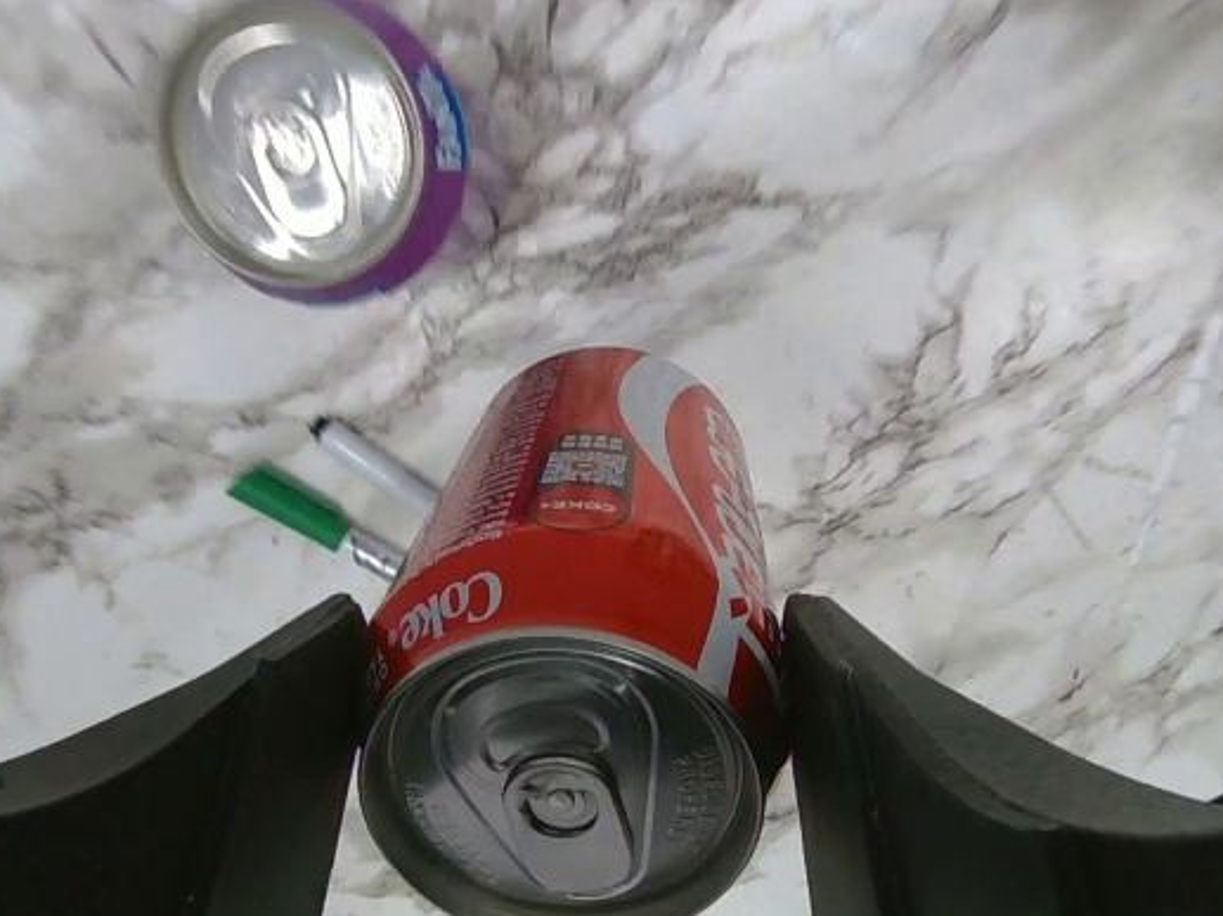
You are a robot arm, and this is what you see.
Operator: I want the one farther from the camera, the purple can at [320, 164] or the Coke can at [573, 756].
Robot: the purple can
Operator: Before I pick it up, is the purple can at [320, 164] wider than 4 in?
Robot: no
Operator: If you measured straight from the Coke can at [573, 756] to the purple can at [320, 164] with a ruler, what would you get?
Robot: approx. 5.1 in
